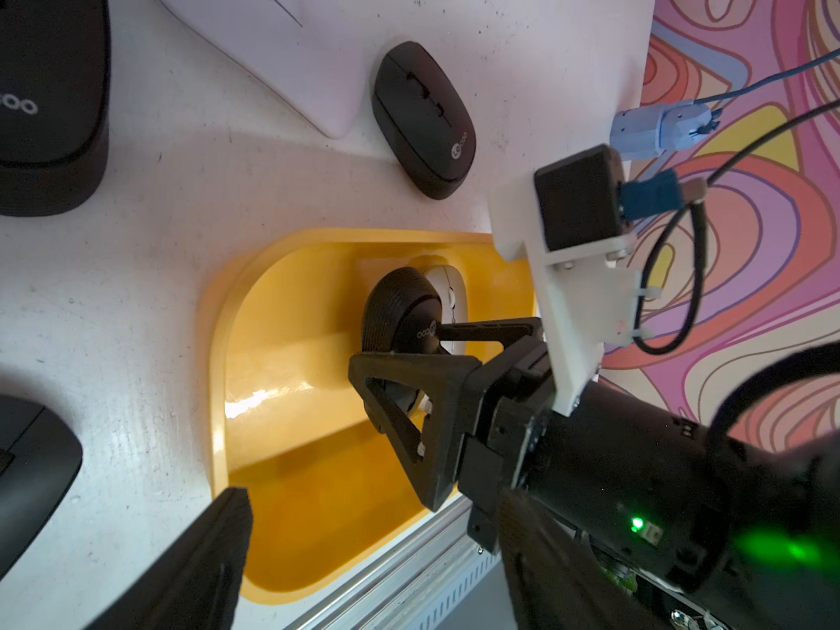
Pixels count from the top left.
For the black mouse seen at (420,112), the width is 58 mm.
